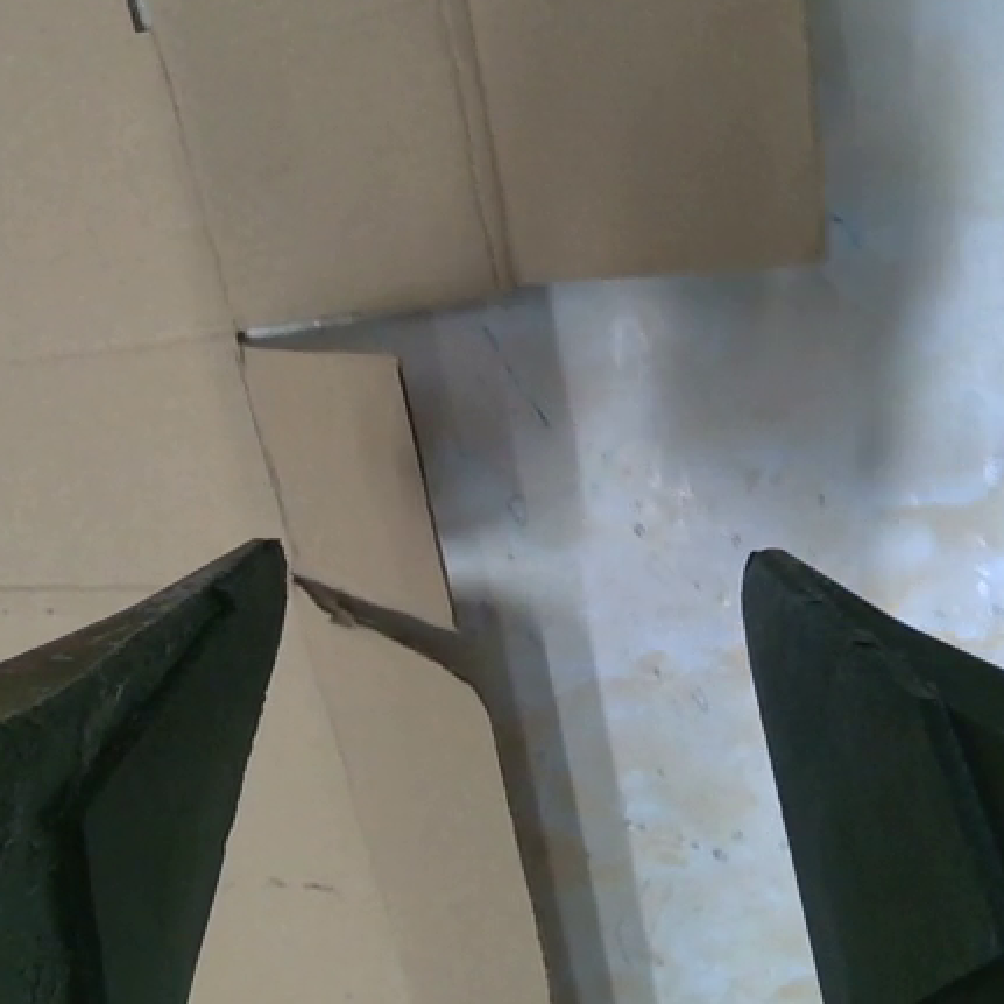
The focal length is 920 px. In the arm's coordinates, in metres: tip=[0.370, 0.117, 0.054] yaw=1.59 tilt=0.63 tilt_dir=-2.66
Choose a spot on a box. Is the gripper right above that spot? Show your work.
Box: pixel (390, 96)
Going straight down, the gripper lands at: (567, 491)
Offset right in the picture ≈ -0.035 m
Offset up in the picture ≈ 0.075 m
Picture right, in the arm's axes = (cos(yaw), sin(yaw)) = (cos(1.59), sin(1.59)) = (-0.019, 1.000)
Picture up, in the arm's axes = (-sin(yaw), cos(yaw)) = (-1.000, -0.019)
Move = offset right × picture right + offset up × picture up = -0.035 × (-0.019, 1.000) + 0.075 × (-1.000, -0.019) = (-0.074, -0.036) m
Target = tip + move = (0.370, 0.117) + (-0.074, -0.036) = (0.296, 0.081) m
Length of the move = √((-0.074)² + (-0.036)²) = 0.082 m
Lined up (within 0.02 m)? 0.082 ≥ 0.02, so no
